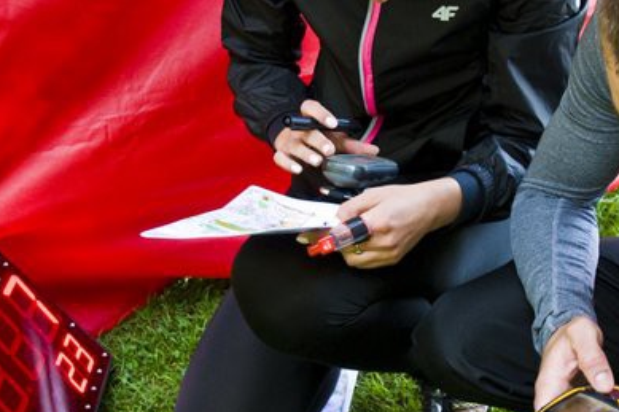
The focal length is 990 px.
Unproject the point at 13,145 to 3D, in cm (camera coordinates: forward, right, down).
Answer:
(216, -61, -13)

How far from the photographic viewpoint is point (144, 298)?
242 cm

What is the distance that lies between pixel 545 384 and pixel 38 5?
4.22ft

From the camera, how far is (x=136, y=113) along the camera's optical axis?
7.30ft

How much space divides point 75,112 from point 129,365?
0.56m

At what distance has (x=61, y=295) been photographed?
233 cm

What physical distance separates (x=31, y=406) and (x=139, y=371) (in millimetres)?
377

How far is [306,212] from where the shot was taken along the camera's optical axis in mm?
1718

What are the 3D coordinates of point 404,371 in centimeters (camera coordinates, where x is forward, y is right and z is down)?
(190, 18, 32)

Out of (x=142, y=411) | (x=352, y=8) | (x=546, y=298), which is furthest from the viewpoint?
(x=142, y=411)

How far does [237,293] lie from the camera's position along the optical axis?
1841 millimetres

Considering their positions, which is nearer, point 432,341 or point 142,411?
point 432,341

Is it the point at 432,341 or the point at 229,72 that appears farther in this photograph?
the point at 229,72

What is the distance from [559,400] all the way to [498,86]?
0.65 meters

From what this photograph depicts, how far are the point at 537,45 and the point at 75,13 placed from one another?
0.97 metres

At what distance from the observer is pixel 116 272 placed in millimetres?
2322

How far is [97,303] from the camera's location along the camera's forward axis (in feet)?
7.76

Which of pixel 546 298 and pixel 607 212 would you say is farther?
pixel 607 212

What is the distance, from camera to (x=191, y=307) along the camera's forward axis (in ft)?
7.87

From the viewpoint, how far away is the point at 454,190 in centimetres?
170

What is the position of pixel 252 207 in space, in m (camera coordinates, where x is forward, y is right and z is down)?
(1.75, -0.10, 0.00)

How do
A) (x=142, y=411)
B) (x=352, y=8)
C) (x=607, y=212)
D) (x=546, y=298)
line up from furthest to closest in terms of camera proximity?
(x=607, y=212), (x=142, y=411), (x=352, y=8), (x=546, y=298)

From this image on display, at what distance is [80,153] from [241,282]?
59 cm
